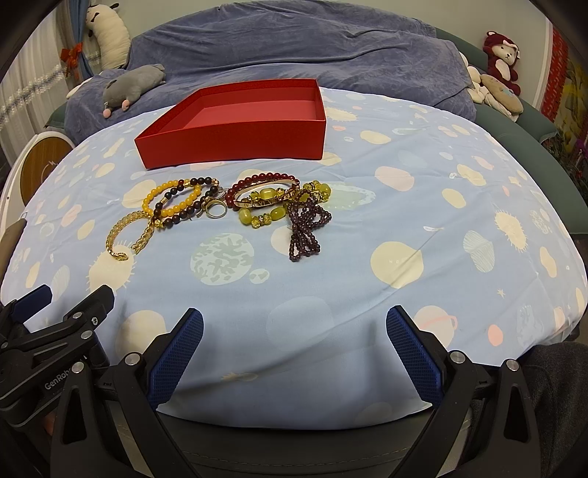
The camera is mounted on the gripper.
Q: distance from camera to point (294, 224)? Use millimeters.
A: 181 mm
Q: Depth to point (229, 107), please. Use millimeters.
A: 376 mm
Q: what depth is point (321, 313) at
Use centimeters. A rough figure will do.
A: 14 cm
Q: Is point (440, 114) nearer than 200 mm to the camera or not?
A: no
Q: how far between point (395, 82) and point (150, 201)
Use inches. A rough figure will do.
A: 43 in
